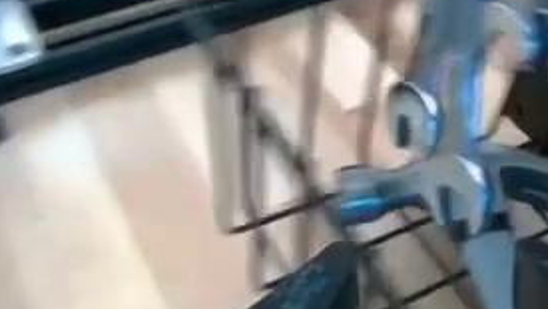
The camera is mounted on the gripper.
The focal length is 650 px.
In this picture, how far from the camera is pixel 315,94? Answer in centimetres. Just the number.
37.8
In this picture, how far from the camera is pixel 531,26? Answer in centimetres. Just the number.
19.2
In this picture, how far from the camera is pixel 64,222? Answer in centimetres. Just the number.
33.2
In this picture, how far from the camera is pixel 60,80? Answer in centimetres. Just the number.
39.3
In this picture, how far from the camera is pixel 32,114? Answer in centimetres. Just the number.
38.3
